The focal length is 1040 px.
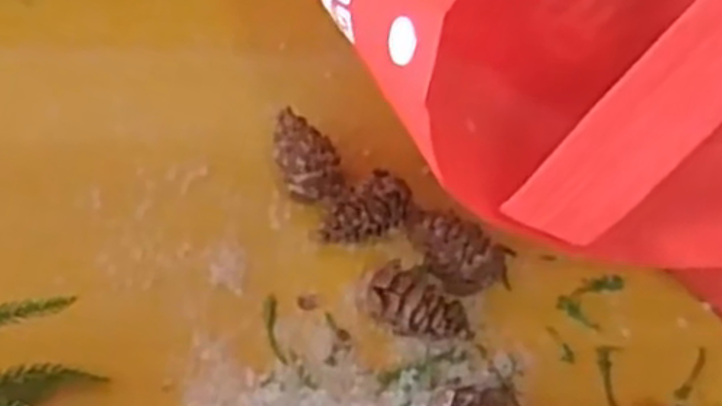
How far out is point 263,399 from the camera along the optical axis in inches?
13.85

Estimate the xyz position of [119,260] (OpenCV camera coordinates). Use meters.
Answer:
(-0.087, 0.021, 0.371)

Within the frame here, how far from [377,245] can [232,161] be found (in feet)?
0.208

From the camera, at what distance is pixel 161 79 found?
40.1 centimetres

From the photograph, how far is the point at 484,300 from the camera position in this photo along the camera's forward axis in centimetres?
37.0

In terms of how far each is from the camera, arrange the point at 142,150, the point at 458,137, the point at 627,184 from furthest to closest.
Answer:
the point at 142,150 → the point at 458,137 → the point at 627,184

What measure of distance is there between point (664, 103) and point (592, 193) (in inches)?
1.11

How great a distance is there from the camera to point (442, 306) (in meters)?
0.350

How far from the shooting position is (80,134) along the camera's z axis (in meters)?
0.389

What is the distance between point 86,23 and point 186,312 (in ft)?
0.425

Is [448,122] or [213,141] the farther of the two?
[213,141]

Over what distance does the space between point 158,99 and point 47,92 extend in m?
0.043

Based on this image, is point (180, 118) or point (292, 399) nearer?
point (292, 399)

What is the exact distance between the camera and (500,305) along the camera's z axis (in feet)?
1.211

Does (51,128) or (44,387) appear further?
(51,128)

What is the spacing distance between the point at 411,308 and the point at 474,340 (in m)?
0.031

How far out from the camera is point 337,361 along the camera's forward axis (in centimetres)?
35.9

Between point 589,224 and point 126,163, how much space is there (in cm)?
19.3

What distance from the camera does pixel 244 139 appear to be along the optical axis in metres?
0.390

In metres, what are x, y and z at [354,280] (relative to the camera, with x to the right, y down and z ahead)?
(-0.003, 0.027, 0.370)

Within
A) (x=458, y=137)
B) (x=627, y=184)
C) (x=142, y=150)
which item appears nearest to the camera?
(x=627, y=184)

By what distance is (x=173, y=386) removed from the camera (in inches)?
14.04

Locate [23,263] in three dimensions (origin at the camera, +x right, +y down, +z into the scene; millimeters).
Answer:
(-122, 22, 369)
